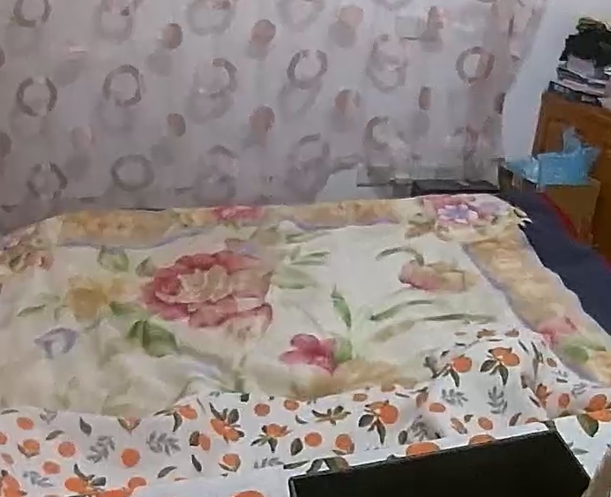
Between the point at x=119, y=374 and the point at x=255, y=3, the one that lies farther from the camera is the point at x=255, y=3.
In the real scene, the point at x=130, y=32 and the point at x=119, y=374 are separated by 1.4 metres, point to point.
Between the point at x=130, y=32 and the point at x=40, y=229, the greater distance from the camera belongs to the point at x=130, y=32.
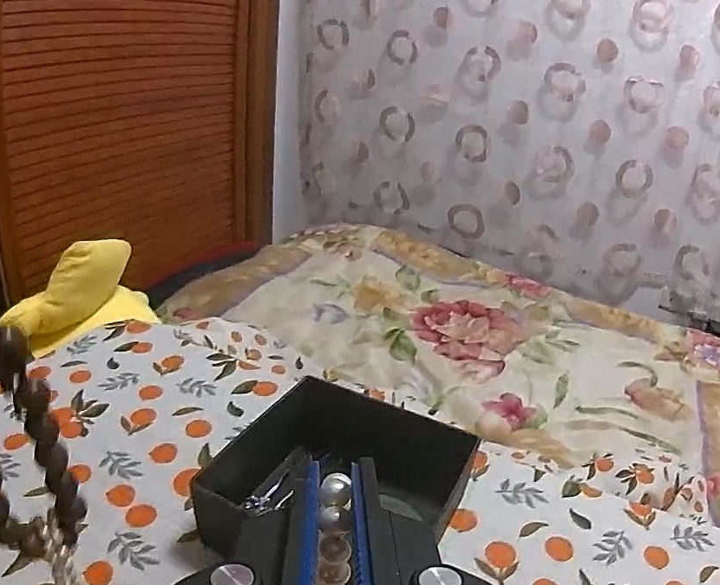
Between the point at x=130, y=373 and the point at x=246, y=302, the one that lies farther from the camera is the point at x=246, y=302.
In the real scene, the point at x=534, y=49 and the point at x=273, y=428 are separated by 1.9 metres, point to point.
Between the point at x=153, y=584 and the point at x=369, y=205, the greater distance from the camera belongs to the point at x=369, y=205.
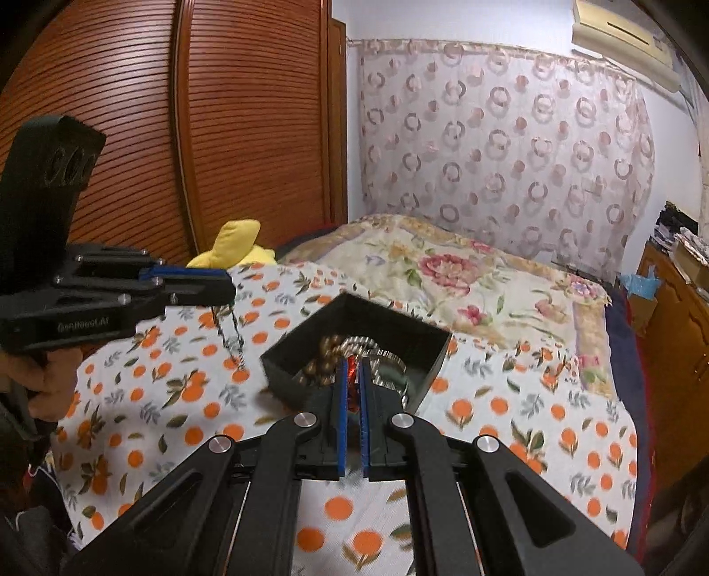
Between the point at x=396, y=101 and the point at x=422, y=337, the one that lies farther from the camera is the point at x=396, y=101.
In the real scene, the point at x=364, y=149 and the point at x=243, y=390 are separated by 2.2 metres, point to point.
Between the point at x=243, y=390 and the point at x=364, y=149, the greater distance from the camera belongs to the point at x=364, y=149.
